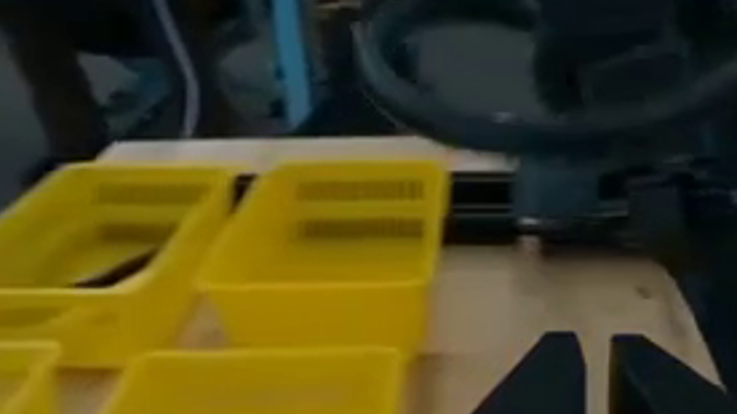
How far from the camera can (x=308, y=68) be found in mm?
2400

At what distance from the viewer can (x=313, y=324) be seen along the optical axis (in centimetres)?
43.3

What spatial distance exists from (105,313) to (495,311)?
0.661 ft

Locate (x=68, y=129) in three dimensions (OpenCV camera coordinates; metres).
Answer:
(-0.836, -0.218, 2.665)

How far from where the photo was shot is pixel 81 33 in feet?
8.293

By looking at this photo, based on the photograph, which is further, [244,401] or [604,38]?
[244,401]

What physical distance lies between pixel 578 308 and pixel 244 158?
0.331 metres

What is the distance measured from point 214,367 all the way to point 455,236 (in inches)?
8.68

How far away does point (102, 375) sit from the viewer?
47.2 cm

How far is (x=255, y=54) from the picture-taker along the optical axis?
2.905 m

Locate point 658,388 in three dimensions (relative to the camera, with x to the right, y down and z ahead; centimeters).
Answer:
(2.9, 1.8, 8.3)

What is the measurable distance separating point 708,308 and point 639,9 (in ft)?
0.362

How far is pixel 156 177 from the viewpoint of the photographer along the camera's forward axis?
1.891 ft

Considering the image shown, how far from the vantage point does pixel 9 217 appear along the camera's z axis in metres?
0.524

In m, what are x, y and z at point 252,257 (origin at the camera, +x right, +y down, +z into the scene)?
(-0.062, 0.029, 0.501)

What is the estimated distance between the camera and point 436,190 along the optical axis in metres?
0.527

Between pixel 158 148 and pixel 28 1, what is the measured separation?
192.6 cm

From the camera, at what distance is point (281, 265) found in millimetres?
545

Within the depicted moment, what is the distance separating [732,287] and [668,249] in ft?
0.092
